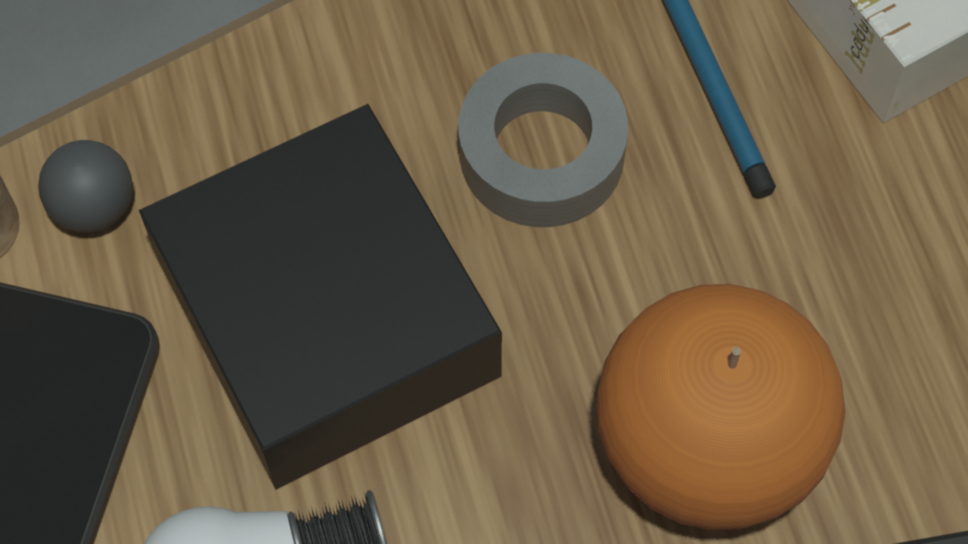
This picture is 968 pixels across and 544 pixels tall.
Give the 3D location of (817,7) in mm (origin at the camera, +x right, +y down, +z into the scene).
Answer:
(112, -89, 653)

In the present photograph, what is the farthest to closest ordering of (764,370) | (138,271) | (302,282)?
(138,271)
(302,282)
(764,370)

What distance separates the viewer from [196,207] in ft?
1.962

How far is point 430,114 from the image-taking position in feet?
2.147

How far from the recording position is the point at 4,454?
1.958 ft

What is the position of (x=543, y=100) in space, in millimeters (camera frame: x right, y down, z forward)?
(20, -57, 648)

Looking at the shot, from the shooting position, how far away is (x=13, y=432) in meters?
0.600

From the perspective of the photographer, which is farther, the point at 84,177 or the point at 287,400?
the point at 84,177

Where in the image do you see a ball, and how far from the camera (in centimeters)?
(85, 186), 61.3 centimeters

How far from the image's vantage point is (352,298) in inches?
23.03

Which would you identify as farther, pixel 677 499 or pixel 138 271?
pixel 138 271

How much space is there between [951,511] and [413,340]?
17.4cm

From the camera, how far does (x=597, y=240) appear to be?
24.98 inches

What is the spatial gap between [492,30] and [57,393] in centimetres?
19.3

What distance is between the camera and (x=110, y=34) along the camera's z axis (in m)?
0.662

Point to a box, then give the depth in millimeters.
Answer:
[324, 294], 586 millimeters

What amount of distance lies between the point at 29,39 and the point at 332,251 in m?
0.149

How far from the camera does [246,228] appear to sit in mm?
595

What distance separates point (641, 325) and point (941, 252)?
0.126 m
